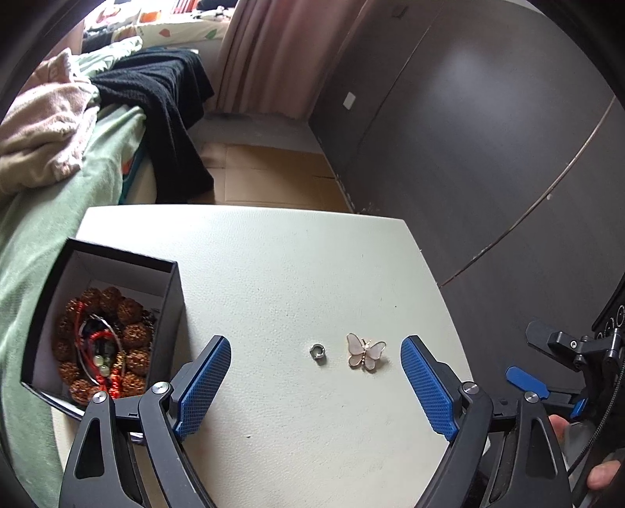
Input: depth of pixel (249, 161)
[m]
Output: about 1.019m
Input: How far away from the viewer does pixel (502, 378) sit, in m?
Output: about 0.436m
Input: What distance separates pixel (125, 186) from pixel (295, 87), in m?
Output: about 1.246m
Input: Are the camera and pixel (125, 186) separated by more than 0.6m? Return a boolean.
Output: false
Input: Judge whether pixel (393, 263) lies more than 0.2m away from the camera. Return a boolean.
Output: true
